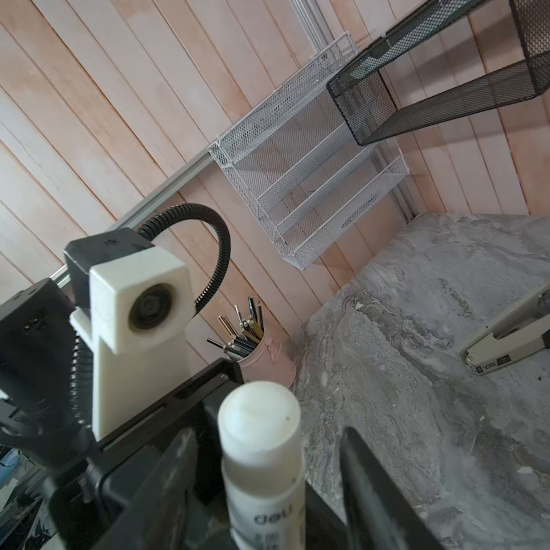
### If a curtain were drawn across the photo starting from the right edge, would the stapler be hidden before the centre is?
yes

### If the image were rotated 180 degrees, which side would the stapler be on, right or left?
left

